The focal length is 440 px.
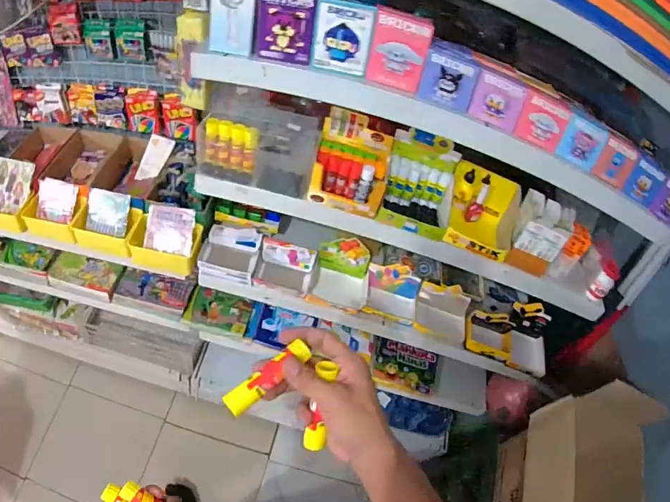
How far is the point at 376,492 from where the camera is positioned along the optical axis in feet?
1.257

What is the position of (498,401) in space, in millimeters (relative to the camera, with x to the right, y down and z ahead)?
(516, 409, 1197)

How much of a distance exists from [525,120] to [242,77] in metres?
0.435

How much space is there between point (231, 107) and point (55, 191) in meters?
0.514

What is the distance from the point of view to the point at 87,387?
134.8 centimetres

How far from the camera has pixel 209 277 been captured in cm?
103.3

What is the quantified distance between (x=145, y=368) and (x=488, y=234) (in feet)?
3.712

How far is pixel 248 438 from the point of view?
4.774ft

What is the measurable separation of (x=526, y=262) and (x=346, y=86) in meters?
0.482

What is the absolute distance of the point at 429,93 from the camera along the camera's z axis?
61.9 centimetres

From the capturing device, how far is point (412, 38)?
57.1cm

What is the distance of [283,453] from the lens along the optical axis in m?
1.462

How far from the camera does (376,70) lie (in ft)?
1.994

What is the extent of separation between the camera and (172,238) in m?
0.973

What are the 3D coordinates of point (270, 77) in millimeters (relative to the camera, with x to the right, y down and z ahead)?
(-78, -256, 609)

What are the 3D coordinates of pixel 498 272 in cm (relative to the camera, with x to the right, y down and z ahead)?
(32.9, 3.1, 82.9)

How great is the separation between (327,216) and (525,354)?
0.646 meters
